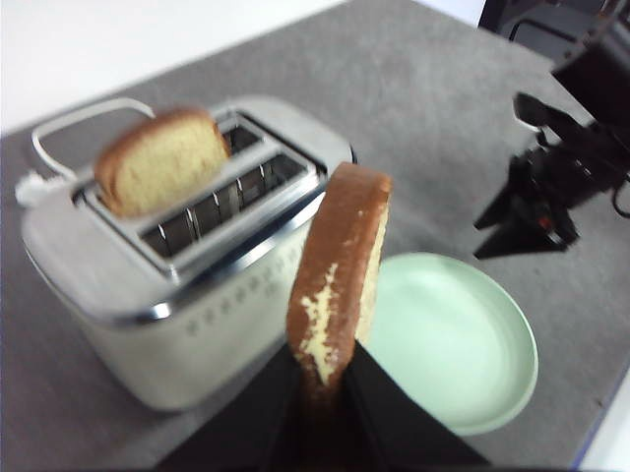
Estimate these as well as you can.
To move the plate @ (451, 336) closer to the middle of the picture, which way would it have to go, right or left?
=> left
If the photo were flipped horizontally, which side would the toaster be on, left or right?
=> right
